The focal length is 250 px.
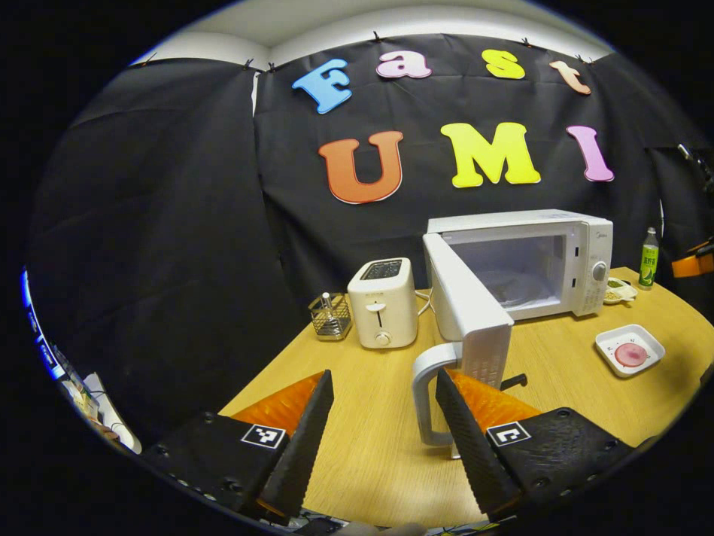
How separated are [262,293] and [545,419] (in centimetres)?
87.8

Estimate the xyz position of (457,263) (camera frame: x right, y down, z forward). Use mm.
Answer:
(96, -5, 217)

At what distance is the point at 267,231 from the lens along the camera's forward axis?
83.8 cm

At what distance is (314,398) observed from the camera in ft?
0.34

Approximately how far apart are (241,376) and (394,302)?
68.3cm

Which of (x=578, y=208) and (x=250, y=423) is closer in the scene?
(x=250, y=423)

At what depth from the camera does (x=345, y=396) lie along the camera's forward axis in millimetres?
350

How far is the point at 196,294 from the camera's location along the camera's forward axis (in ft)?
2.06

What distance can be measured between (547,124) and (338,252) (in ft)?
3.35

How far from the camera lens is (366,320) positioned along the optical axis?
1.493 ft

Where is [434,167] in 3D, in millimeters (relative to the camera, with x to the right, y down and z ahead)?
(256, -397, 731)

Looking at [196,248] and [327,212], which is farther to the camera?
[327,212]

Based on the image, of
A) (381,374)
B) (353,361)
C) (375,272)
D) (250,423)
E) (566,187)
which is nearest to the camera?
(250,423)

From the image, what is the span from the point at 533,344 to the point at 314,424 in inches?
17.47

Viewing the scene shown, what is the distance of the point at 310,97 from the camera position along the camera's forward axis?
28.67 inches

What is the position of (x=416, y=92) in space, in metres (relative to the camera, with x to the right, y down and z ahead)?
(0.191, -0.758, 0.655)

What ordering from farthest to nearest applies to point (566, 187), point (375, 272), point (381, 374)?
point (566, 187), point (375, 272), point (381, 374)

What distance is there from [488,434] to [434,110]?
0.97 meters

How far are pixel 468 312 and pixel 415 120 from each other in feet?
2.82

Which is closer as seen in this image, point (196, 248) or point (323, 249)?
point (196, 248)

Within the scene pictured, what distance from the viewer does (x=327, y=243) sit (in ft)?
2.84

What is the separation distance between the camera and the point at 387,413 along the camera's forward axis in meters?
0.30

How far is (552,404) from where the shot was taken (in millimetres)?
198
